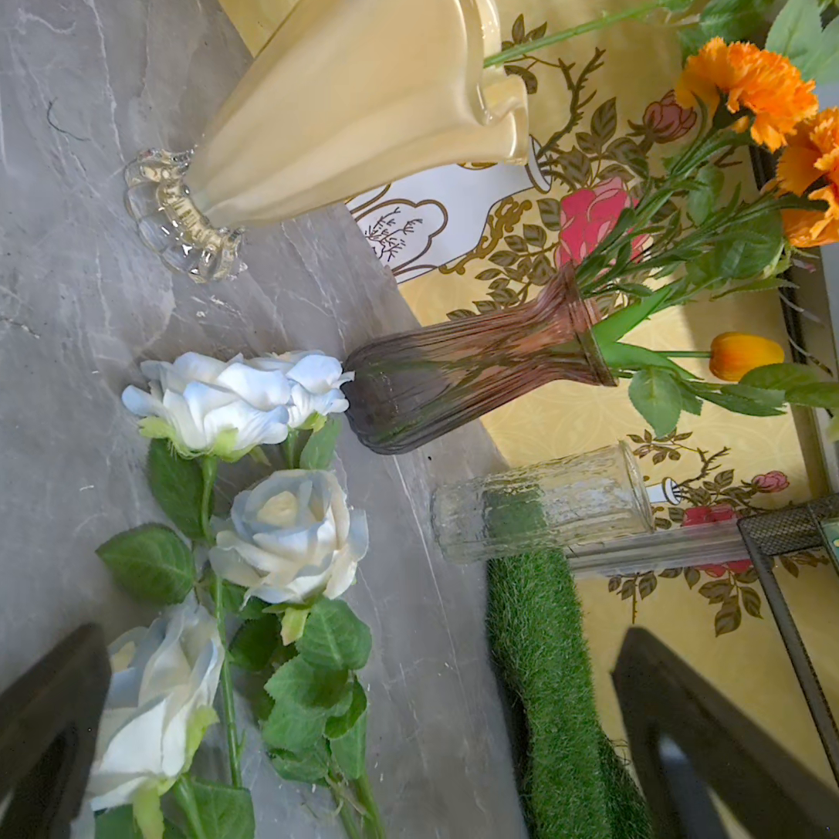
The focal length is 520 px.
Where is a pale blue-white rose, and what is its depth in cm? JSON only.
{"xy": [290, 551], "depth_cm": 25.1}
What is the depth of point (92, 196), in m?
0.313
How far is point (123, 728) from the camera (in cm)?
19.2
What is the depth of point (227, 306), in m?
0.383
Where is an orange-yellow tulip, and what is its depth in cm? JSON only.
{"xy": [738, 351], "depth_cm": 37.3}
